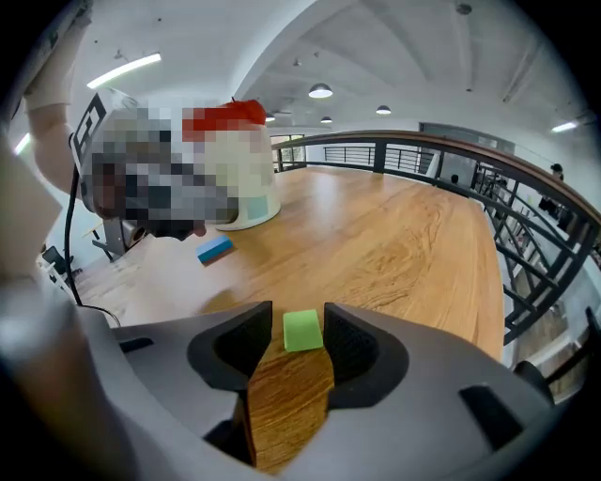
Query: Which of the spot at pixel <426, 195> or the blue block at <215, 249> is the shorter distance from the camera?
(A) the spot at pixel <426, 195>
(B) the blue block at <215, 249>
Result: (B) the blue block at <215, 249>
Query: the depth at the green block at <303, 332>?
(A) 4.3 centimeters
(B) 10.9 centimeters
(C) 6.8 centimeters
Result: (B) 10.9 centimeters
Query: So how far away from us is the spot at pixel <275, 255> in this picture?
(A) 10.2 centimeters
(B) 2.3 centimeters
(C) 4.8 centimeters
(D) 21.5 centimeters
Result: (D) 21.5 centimeters
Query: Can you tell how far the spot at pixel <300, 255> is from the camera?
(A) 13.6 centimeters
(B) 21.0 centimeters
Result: (B) 21.0 centimeters
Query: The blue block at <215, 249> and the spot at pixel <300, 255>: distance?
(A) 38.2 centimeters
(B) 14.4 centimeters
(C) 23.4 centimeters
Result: (B) 14.4 centimeters
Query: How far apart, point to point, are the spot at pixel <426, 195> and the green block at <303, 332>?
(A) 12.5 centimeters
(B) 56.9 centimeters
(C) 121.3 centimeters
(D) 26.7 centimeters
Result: (B) 56.9 centimeters
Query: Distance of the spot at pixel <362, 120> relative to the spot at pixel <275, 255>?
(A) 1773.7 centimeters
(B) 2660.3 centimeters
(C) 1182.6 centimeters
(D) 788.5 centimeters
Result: (D) 788.5 centimeters
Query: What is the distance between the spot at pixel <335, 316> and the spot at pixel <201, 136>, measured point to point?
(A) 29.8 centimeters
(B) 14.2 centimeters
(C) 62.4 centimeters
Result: (A) 29.8 centimeters
